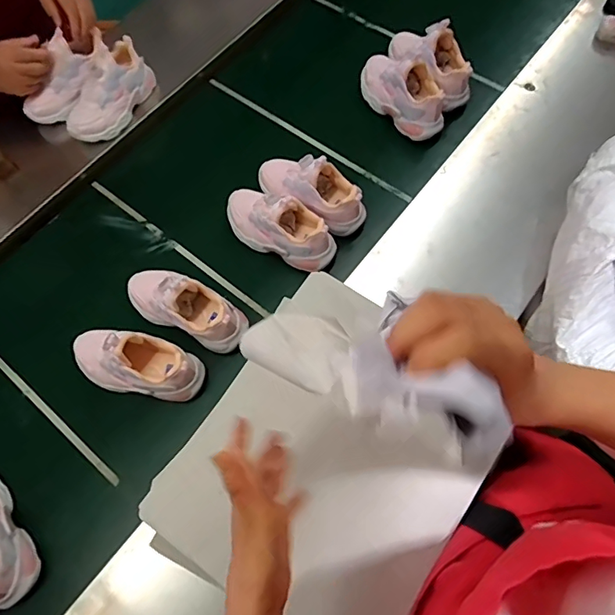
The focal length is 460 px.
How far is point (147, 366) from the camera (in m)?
0.62
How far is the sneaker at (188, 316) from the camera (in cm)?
68.6
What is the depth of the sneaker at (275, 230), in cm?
72.9
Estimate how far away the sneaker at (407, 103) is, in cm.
82.9
